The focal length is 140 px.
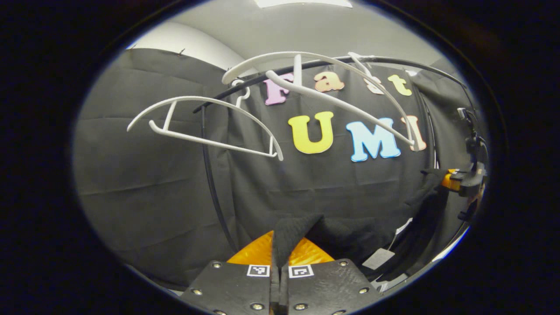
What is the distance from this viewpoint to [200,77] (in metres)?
0.848

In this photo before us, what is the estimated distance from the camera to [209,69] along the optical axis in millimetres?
939

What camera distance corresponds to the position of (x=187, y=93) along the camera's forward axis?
756 mm

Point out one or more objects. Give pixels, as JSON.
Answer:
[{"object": "black knit garment", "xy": [345, 238]}]

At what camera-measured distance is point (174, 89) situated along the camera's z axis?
0.643m

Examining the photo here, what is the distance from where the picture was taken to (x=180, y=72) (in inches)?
26.04

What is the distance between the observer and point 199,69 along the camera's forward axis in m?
0.832
